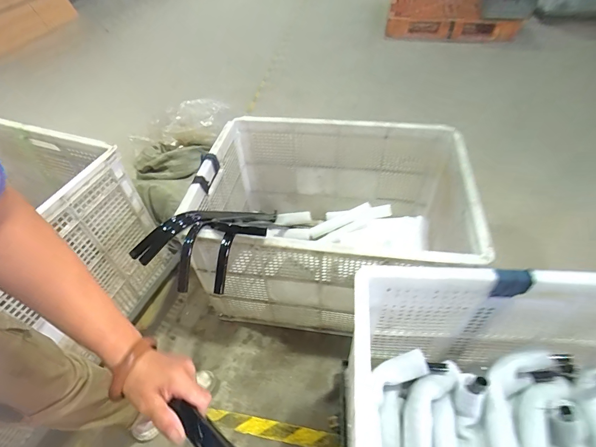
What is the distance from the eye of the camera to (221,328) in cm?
127.9

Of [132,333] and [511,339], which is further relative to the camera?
[511,339]

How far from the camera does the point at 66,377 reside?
677 mm

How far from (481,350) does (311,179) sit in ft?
2.866

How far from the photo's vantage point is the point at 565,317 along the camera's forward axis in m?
0.704

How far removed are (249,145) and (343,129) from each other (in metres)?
0.387

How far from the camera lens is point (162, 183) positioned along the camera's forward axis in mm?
1360

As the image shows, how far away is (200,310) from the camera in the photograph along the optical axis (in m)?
1.345

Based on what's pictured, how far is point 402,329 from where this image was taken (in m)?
0.789

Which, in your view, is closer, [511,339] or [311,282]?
[511,339]

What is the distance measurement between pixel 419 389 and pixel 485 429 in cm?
14.9

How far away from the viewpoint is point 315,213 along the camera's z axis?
1.550 m

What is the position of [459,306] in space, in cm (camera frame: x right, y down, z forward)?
(33.4, 17.2, 69.2)

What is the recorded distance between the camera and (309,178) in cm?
143.1

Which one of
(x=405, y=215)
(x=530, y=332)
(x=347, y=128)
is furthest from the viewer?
(x=405, y=215)

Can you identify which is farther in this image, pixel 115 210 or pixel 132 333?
pixel 115 210

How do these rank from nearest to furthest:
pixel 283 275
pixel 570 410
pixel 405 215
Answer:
pixel 570 410, pixel 283 275, pixel 405 215

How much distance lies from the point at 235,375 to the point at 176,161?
2.864 feet

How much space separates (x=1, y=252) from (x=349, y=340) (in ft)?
3.484

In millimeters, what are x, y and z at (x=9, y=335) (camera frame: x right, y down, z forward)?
(-480, 186, 558)

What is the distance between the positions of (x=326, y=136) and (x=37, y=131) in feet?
3.078

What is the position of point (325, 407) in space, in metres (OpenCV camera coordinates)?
(0.087, 0.576, 1.052)

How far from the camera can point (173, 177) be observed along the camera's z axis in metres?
1.416
